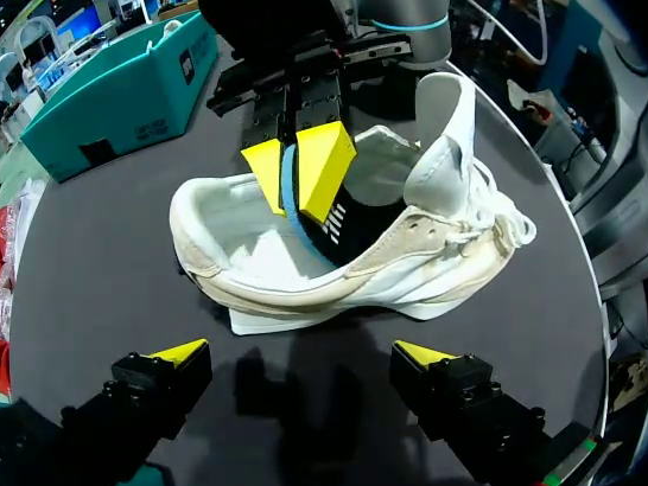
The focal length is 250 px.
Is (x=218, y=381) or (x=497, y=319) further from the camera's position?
(x=497, y=319)

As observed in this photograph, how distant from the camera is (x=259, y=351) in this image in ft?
0.589

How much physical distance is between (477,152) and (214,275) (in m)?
0.379

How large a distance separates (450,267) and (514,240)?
6.8 cm

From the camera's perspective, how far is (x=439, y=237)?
11.7cm

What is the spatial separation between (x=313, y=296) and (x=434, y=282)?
8.7 cm

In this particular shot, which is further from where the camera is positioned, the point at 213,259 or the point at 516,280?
the point at 516,280

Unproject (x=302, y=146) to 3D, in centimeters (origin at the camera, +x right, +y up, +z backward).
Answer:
(-0.9, 4.0, -9.9)

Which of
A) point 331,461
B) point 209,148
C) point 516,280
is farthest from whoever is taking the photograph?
point 209,148

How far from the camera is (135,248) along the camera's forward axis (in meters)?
0.212

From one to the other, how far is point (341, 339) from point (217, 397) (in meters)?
0.112

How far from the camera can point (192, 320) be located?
0.610ft

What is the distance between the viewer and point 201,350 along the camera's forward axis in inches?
3.58

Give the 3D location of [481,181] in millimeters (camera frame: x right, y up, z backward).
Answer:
(105, 41, -140)

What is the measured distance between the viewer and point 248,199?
0.136 metres

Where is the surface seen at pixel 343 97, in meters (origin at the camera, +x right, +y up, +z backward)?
(0.010, 0.070, -0.106)

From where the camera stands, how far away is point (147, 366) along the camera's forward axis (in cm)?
6.1

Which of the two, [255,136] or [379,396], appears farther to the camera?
[379,396]

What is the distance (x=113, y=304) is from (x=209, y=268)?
0.182 m

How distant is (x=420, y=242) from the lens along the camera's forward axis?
4.53 inches

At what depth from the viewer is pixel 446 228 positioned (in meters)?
0.115

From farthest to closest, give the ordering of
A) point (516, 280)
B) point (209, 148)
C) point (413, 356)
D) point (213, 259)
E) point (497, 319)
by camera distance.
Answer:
point (209, 148) → point (516, 280) → point (497, 319) → point (213, 259) → point (413, 356)

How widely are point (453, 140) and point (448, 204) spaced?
0.112 feet
